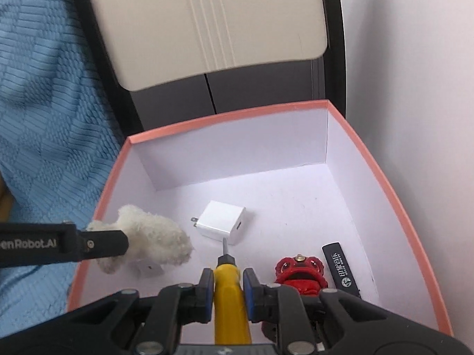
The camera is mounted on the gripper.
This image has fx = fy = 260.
With equal real widths, which would appear narrower in the image: the yellow plastic-handled screwdriver seen at 230,313 or the fluffy white hair clip seen at 157,239? the fluffy white hair clip
Which fits the blank to make this false, farther from or closer to: 'the charger seen at 221,221 is ___ the camera than the fluffy white hair clip seen at 157,239'? closer to
To make the fluffy white hair clip seen at 157,239's bounding box enclose the yellow plastic-handled screwdriver seen at 230,313 as well, do you extend it on the left or right side? right
A person facing the same way as the camera: which side of the fluffy white hair clip seen at 157,239 is the yellow plastic-handled screwdriver seen at 230,313 on for them, right or left? right
